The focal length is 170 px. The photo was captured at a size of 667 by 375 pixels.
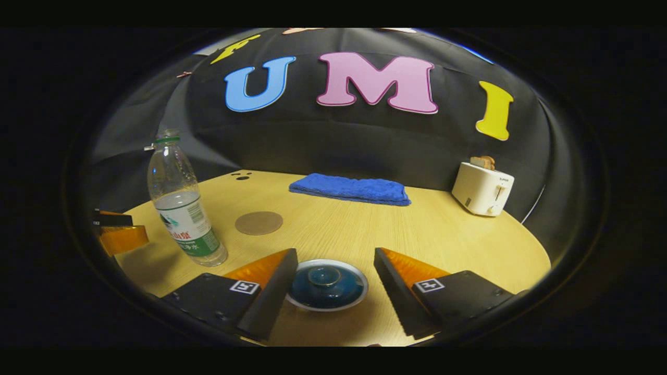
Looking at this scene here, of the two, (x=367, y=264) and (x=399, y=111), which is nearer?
(x=367, y=264)

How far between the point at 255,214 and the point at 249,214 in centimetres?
1.5

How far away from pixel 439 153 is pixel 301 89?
56.1cm

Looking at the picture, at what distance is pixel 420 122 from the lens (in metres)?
0.457

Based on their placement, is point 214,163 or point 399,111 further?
point 214,163

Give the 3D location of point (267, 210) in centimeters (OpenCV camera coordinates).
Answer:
(-16.3, 5.1, 38.0)

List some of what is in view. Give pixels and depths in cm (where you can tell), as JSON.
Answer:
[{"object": "white toaster", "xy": [482, 187]}, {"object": "folded blue towel", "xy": [349, 188], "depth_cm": 50.0}, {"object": "bottle", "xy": [182, 208]}]

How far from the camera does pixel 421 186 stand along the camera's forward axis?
575 millimetres

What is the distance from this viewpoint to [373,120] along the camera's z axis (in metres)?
0.501

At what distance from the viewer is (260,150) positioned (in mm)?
661

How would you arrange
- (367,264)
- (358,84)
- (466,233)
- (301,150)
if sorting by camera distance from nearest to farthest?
(367,264) < (466,233) < (358,84) < (301,150)

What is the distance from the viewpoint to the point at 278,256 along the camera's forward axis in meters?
0.123

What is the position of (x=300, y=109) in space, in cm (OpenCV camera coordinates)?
(-12.7, -34.8, 54.1)

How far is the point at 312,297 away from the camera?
0.395ft

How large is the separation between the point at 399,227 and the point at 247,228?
0.311 m

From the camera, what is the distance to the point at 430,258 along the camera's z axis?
22.1 centimetres

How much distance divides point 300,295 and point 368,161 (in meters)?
0.536

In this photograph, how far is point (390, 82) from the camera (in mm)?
418
